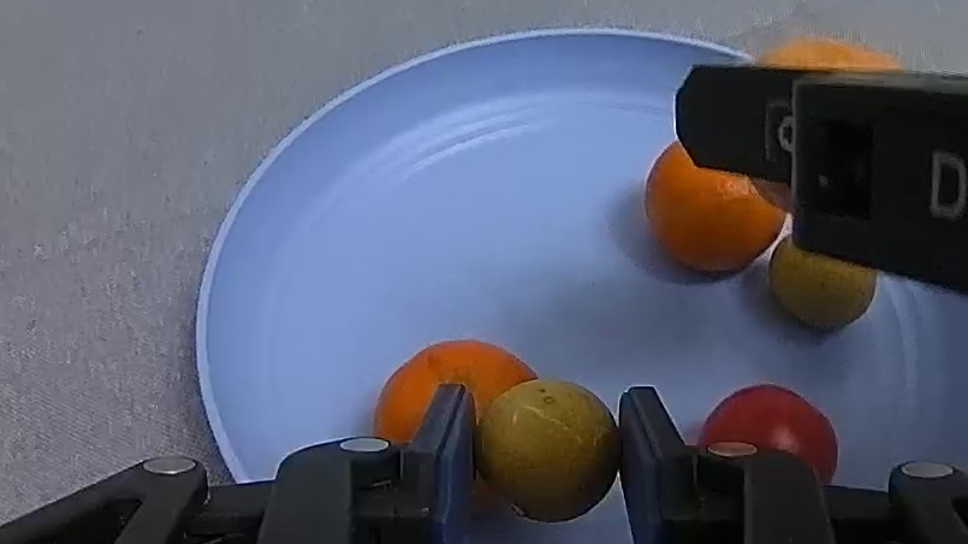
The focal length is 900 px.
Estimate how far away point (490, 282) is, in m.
0.237
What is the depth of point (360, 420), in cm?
20.5
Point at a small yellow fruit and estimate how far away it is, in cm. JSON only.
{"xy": [819, 290], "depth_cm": 21.6}
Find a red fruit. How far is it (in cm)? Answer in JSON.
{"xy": [759, 415], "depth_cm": 18.4}
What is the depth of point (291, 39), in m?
0.320
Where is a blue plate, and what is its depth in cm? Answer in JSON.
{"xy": [465, 193], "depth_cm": 25.9}
